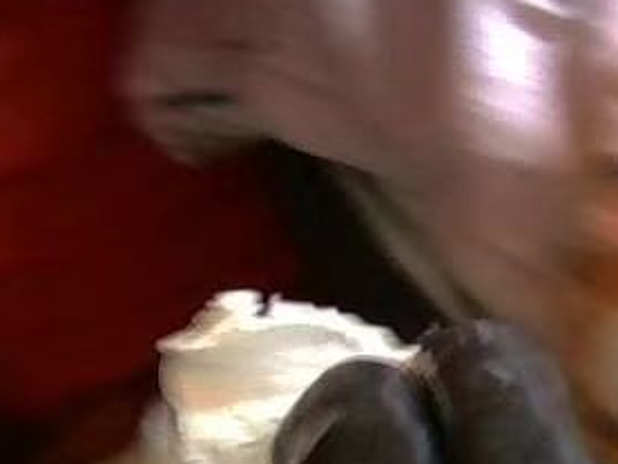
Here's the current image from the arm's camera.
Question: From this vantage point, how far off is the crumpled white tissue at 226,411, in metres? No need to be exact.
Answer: 0.12

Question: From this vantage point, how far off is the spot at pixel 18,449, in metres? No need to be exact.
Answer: 0.86

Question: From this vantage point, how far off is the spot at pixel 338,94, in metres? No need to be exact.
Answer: 0.46

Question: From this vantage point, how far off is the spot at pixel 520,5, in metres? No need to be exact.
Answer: 0.38

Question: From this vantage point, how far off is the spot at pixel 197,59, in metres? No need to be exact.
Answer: 0.53

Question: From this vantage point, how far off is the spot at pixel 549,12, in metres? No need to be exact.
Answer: 0.37

